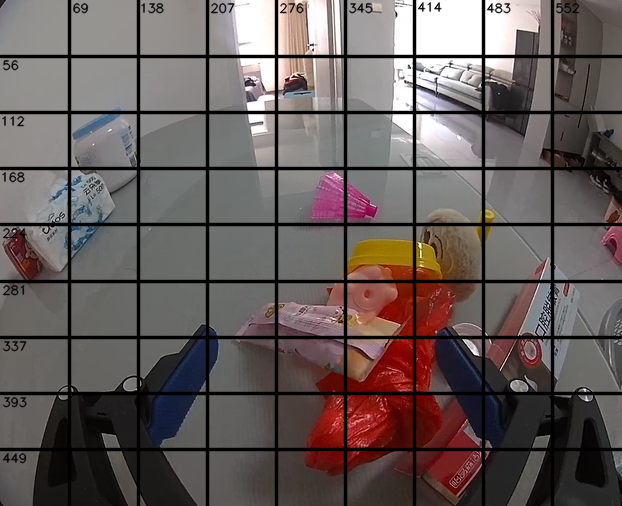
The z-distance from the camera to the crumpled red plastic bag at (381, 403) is 9.9 centimeters.
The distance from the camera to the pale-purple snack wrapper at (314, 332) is 13.7 centimeters.
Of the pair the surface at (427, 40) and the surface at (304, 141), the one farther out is the surface at (427, 40).
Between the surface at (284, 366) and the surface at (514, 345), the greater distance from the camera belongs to the surface at (284, 366).
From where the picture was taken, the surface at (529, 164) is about 215.6 centimeters away.
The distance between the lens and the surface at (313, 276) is 25.0 centimeters.
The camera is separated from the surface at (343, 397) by 10.2 centimeters.
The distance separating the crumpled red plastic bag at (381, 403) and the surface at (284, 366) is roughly 10.3 centimeters.
